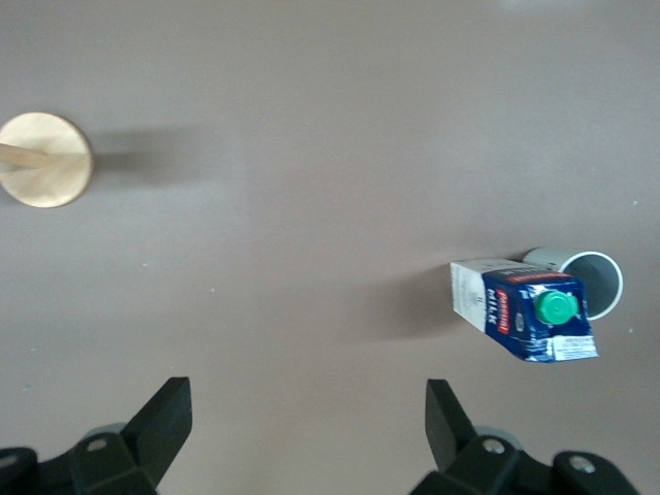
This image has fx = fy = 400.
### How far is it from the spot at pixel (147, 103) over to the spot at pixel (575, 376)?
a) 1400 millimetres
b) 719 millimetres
b)

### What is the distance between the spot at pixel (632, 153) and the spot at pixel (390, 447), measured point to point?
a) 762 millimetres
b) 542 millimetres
b)

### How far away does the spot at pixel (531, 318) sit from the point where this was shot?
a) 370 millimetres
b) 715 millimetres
a)

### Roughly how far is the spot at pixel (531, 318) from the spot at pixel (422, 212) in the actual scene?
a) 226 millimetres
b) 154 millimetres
a)

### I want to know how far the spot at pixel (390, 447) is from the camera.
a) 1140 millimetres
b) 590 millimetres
b)

